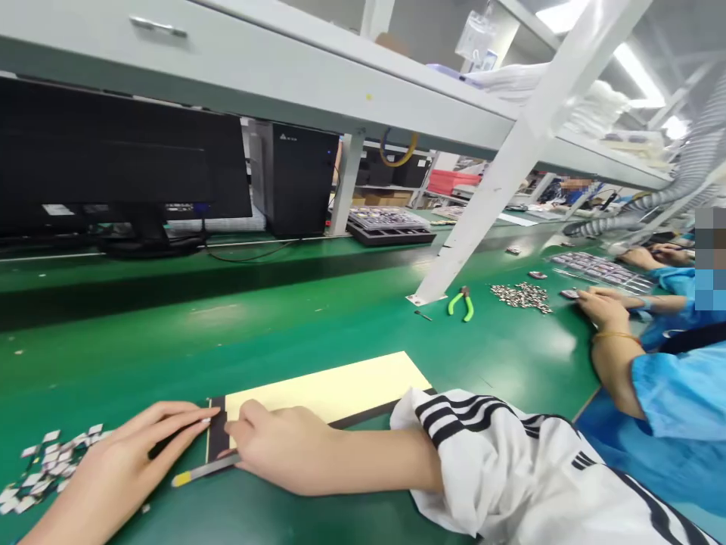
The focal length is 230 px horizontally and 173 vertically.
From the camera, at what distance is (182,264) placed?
0.511 meters

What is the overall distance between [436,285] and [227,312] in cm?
39.8

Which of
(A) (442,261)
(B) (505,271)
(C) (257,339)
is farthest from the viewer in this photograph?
(B) (505,271)

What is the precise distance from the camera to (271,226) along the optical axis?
2.217 ft

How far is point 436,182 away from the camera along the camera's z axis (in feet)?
7.026

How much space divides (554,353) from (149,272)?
81.9cm

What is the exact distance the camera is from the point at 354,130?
0.548 metres

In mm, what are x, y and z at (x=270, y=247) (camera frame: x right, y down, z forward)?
(-249, -87, 621)

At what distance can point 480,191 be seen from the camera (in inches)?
14.25

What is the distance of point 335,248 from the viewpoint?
2.281 feet

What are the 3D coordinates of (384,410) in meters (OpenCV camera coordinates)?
(0.026, 0.222, 0.280)

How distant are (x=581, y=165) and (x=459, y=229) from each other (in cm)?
31.2

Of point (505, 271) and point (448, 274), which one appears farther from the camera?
point (505, 271)

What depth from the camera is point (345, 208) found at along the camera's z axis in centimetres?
69.2

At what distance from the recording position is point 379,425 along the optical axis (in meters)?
0.266

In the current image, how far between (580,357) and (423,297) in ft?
0.997

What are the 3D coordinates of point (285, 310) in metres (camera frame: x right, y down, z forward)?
(-0.141, 0.092, 0.422)

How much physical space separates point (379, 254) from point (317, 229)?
0.209 meters

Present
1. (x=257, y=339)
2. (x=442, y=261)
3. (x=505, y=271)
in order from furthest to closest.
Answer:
(x=505, y=271) > (x=442, y=261) > (x=257, y=339)

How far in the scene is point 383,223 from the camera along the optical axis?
0.812 meters

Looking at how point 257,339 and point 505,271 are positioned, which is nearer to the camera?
point 257,339

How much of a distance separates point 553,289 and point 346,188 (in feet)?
2.231
